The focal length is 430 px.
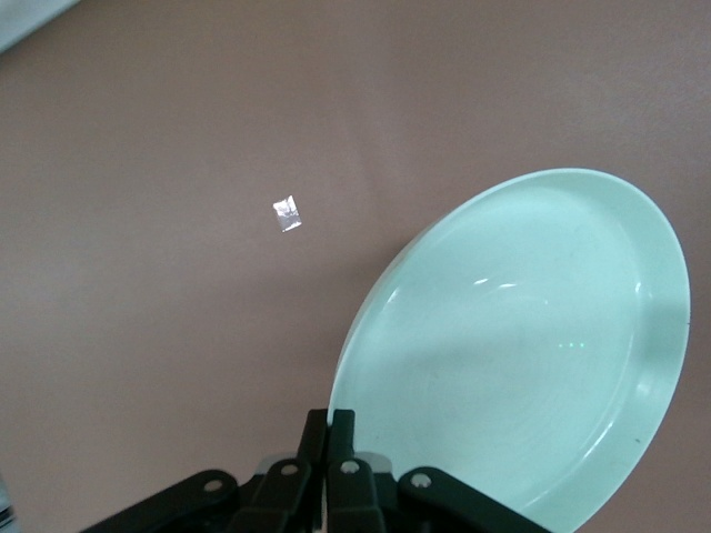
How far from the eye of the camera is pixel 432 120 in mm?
352

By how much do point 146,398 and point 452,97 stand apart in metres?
0.501

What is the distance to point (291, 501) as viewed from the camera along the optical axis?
0.333 feet

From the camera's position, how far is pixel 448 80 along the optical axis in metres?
0.341

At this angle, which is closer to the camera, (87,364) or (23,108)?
(23,108)

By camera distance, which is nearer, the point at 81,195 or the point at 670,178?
the point at 670,178

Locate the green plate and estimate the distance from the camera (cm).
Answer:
(523, 356), 18.3 cm

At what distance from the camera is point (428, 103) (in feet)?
1.149

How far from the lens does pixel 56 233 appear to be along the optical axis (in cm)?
54.2

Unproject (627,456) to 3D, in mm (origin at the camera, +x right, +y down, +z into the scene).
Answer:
(121, 84, 193)

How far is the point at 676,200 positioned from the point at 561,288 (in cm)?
19.8

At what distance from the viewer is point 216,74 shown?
41.4 cm

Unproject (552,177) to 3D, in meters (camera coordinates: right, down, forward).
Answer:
(0.070, -0.034, 0.154)

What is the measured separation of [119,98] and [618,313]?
1.664 feet

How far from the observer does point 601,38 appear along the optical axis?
0.300 metres

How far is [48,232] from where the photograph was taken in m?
0.547

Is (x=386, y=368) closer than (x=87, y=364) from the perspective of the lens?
Yes

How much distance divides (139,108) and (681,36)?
48.0 centimetres
